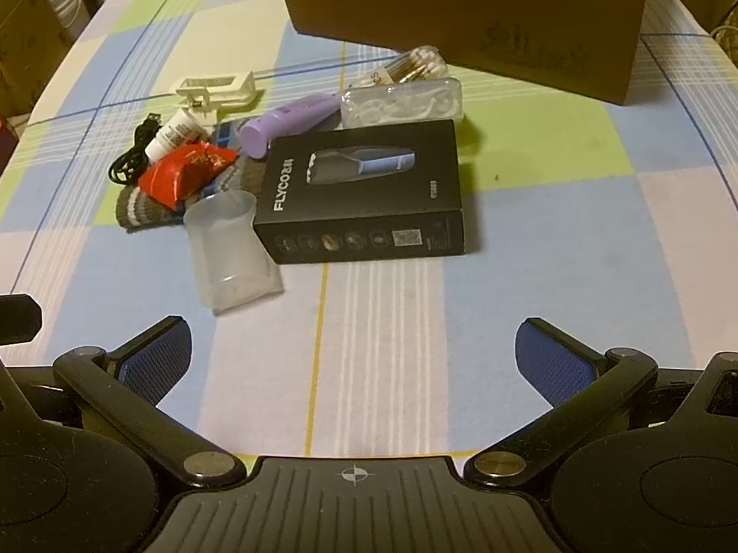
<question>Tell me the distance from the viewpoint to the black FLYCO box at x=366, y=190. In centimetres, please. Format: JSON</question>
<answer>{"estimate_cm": 29.7}</answer>
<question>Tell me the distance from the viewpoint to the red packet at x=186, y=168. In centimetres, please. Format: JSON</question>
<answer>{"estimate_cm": 34.5}</answer>
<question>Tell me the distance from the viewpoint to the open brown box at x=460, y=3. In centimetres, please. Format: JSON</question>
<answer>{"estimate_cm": 37.2}</answer>
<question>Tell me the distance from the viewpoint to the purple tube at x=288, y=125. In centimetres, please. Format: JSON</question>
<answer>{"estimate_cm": 36.4}</answer>
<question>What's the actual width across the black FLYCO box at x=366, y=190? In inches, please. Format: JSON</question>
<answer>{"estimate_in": 3.5}</answer>
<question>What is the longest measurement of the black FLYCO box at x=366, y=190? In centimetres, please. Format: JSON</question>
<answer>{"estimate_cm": 12.5}</answer>
